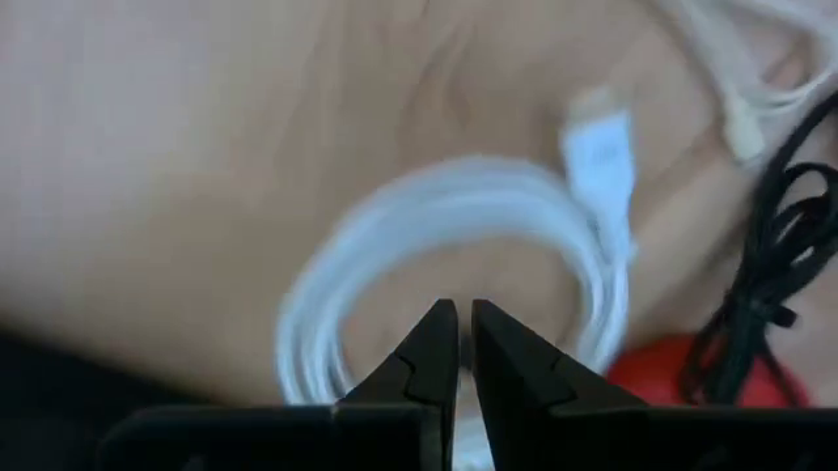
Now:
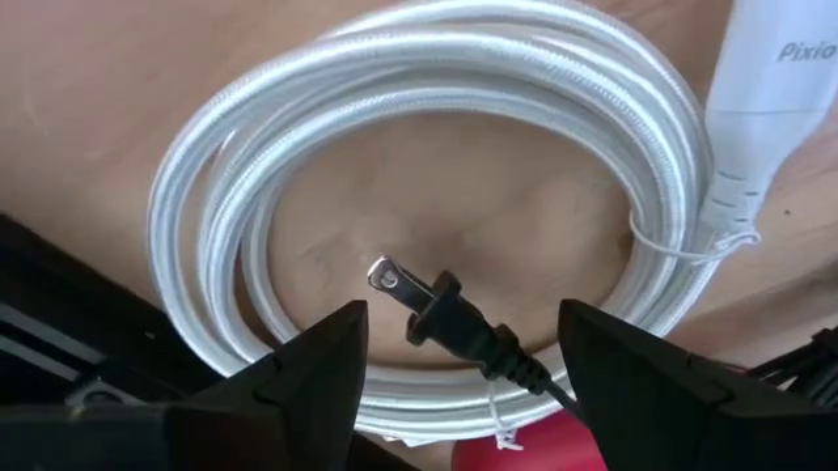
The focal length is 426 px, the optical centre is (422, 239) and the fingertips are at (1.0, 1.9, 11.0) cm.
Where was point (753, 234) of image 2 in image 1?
[633, 246]
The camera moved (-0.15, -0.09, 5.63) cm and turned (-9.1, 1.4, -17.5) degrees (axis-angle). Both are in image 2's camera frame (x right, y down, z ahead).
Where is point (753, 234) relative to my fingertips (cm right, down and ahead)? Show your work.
Match in image 1: (633, 246)
Lens distortion: small
Without the rotation = (633, 246) rotated by (9.1, -1.4, 17.5) degrees = (618, 240)
Shift in x = 618 - 753 = -135 px
Pixels from centre = 618 - 422 = 196 px
Depth = (focal length × move right - pixels from centre × move ahead) / shift = (426 × (-0.15) - 196 × 5.63) / (-135) = (-63.9 - 1103.48) / (-135) = -1167.38 / (-135) = 8.6 cm
Right of the camera = (x - centre x) × depth / focal length = (753 - 422) × 8.6 / 426 = 6.7 cm
Down from the camera = (y - centre y) × depth / focal length = (234 - 239) × 8.6 / 426 = -0.1 cm
From the fingertips = (right, down, depth) - fingertips = (6.7, -0.1, 8.6) - (1.0, 1.9, 11.0) = (5.7, -2.0, -2.4) cm
Between the fingers? no
